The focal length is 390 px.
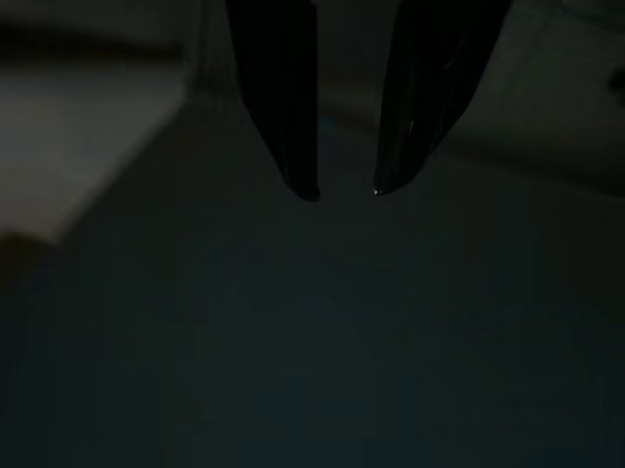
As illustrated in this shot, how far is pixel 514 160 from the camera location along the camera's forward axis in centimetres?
84.6

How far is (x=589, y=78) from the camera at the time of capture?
792 millimetres

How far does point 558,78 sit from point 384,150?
0.904 m

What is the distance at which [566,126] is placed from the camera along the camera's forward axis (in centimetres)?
81.5

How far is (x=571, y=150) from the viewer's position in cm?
83.3

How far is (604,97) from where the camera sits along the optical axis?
79.9 cm

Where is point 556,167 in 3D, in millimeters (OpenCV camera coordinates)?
(540, -163, 850)

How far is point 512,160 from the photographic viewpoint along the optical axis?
0.846m

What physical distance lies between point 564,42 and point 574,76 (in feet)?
0.234

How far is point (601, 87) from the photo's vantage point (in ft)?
2.609

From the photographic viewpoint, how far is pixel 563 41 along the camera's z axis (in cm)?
77.7

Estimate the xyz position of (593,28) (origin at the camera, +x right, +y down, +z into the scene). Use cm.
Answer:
(57.0, -43.1, 77.9)

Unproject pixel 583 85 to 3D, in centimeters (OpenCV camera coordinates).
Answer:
(56.2, -32.3, 79.4)

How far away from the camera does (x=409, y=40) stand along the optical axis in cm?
7.0
